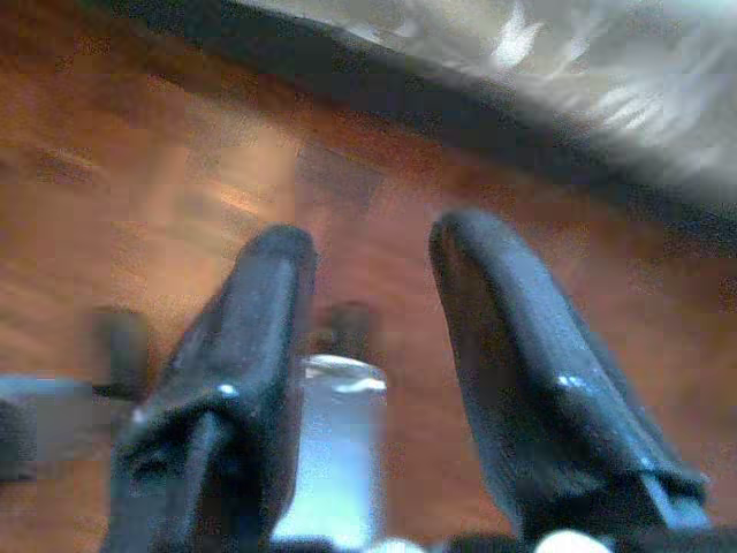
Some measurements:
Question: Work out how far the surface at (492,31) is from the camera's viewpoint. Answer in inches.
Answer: 14.1 in

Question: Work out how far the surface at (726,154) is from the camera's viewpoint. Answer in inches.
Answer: 16.1 in

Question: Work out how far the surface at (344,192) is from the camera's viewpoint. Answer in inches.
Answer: 26.7 in

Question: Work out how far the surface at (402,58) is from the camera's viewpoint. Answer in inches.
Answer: 17.0 in

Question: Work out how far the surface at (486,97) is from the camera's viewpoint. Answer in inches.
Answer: 17.3 in

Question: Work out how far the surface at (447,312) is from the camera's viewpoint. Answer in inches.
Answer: 3.8 in

